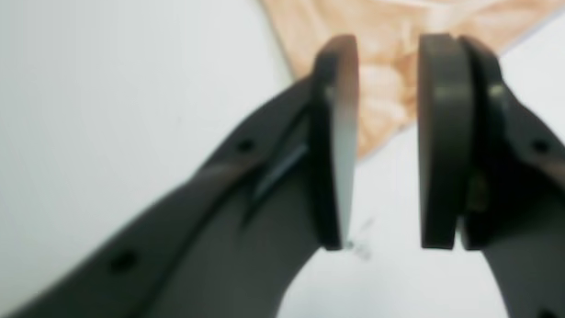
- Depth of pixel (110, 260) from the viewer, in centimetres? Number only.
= 7.0
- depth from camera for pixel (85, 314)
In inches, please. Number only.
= 2.4
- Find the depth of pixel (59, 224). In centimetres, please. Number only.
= 32.7
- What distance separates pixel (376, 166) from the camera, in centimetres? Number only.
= 21.3
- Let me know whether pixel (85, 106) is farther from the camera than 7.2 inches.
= yes
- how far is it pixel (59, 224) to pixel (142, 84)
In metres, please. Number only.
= 0.093
